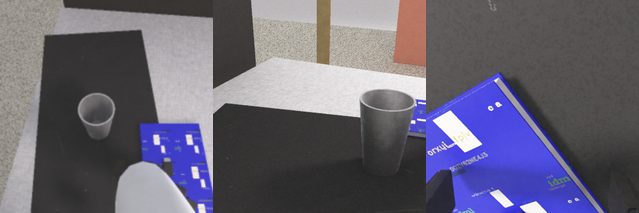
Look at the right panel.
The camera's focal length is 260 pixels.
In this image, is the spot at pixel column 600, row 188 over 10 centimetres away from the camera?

Yes.

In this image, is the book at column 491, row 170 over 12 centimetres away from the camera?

Yes.

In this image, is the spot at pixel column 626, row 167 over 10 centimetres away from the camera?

Yes.

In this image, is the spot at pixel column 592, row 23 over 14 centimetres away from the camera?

No.

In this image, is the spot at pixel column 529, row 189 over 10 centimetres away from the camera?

Yes.

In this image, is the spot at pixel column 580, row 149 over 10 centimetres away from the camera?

Yes.

